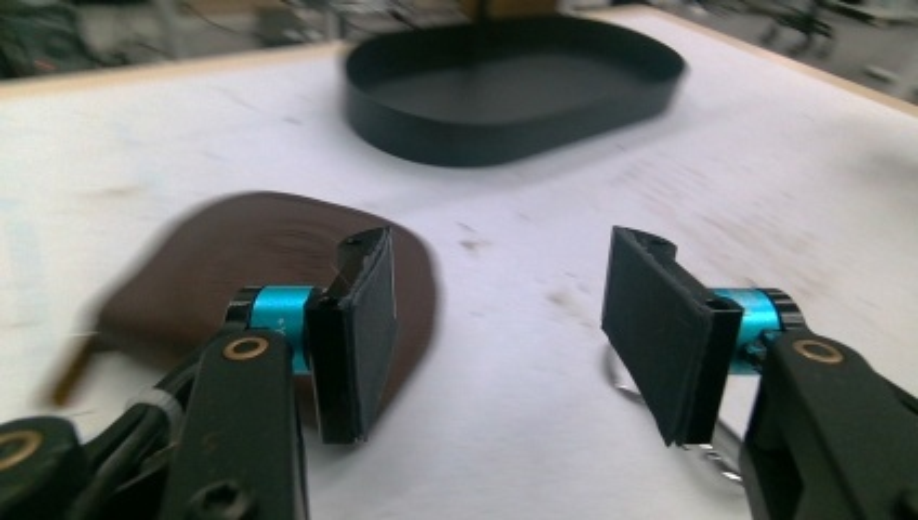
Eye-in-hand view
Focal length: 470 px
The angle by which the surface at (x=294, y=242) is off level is 1 deg.
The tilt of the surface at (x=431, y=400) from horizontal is 0 deg.
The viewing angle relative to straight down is 47 deg.
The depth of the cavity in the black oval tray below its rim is 1.1 in.
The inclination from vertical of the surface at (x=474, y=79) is 88 deg.
